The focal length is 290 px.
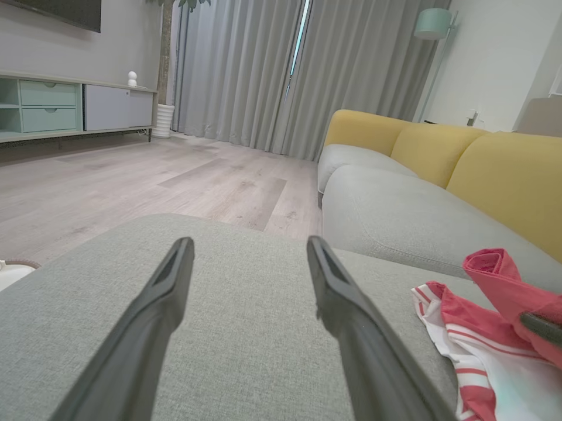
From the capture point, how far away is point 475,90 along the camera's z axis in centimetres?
223.5

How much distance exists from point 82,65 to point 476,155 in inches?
107.99

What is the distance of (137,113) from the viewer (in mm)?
2448

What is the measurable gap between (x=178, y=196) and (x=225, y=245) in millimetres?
1261

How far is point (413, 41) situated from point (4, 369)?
400.3 cm

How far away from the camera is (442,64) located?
3020 mm

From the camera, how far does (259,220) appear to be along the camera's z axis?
4.971ft

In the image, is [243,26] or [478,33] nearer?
[478,33]

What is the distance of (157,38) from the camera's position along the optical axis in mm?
2991

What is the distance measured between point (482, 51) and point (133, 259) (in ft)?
9.329

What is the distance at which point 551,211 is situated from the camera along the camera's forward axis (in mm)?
929

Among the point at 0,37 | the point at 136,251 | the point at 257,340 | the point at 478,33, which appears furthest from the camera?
the point at 478,33

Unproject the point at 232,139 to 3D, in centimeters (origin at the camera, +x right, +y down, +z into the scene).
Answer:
(-64.2, -93.5, 376.2)

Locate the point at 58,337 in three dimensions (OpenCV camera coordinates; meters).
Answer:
(-0.177, 0.102, 0.202)

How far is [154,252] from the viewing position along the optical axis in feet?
1.141

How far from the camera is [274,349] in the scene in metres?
0.240

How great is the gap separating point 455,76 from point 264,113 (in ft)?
6.498

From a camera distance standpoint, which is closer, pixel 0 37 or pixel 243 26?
pixel 0 37

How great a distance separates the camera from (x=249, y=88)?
3572 mm

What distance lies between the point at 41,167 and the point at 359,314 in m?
2.043

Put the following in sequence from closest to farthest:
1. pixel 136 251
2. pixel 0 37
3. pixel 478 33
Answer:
pixel 136 251 < pixel 0 37 < pixel 478 33

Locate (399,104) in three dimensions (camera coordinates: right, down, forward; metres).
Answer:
(1.339, -1.213, 3.472)

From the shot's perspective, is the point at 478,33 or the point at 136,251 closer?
the point at 136,251
